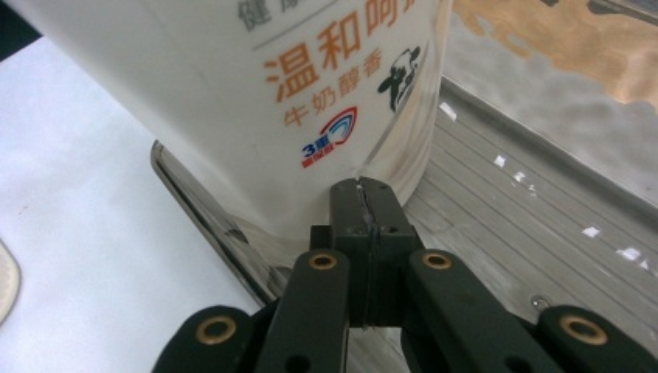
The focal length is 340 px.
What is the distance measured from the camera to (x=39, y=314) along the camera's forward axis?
17.5 centimetres

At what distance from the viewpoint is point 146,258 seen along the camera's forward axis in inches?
7.11

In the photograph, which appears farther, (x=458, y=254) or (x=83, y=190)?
(x=83, y=190)

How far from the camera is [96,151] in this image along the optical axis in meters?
0.22

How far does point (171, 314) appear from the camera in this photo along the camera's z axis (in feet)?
0.54

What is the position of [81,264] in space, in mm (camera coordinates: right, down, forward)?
(-136, 43, 184)

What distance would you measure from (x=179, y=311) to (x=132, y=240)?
0.170 ft

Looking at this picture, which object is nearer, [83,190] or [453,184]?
[453,184]

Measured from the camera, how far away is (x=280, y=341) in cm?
5.2

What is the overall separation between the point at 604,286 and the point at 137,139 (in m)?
0.27

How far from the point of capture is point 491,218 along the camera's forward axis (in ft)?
0.53

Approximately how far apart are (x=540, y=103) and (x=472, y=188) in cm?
5.3

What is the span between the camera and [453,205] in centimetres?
16.8

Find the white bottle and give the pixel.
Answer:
(270, 101)

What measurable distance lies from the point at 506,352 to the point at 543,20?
0.14 m

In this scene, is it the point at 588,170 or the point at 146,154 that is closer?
the point at 588,170

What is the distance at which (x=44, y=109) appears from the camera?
243 mm

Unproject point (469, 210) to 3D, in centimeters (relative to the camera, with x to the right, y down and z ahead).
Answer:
(7.0, 1.2, 16.6)
